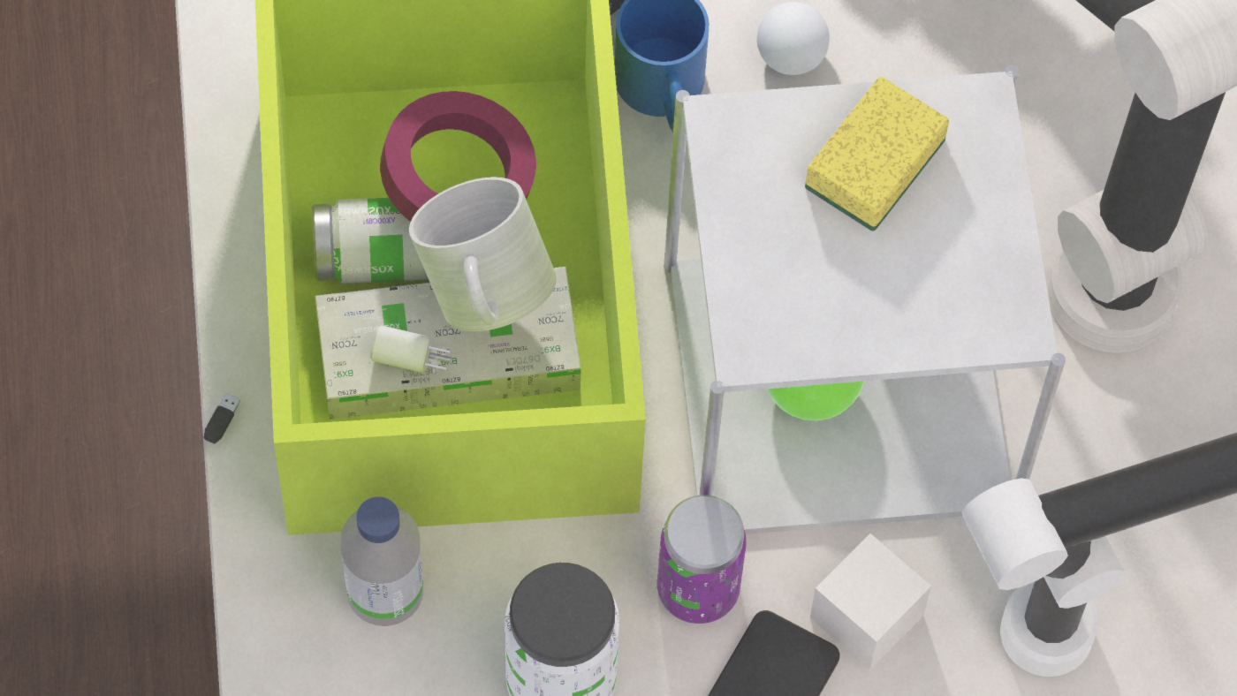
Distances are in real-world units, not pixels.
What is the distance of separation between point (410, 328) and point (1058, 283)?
0.489 meters

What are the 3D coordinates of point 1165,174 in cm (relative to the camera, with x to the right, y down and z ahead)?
(38.2, -12.1, 264.2)

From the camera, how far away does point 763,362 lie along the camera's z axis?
8.405 ft

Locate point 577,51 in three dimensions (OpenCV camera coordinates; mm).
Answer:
(-32, -228, 2916)

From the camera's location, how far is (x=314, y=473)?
2.693 m

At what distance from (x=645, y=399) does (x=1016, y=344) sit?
37.3cm

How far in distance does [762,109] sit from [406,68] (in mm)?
384

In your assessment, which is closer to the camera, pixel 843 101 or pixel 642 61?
pixel 843 101

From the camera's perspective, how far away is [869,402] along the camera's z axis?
2.837 metres

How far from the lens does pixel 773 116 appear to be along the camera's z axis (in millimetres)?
2642

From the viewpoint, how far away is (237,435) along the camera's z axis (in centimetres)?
282.5

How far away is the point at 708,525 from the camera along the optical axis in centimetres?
268.3

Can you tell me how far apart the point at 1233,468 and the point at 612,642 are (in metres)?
0.444

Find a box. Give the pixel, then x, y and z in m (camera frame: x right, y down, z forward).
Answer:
[476,356], at (-0.105, 0.006, 2.811)

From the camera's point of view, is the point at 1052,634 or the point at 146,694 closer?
the point at 1052,634

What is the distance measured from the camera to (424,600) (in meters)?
2.773

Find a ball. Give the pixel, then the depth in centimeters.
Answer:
[793,38], 291.8 centimeters

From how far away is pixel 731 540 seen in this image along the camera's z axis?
2.678m

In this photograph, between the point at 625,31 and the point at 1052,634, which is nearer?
the point at 1052,634
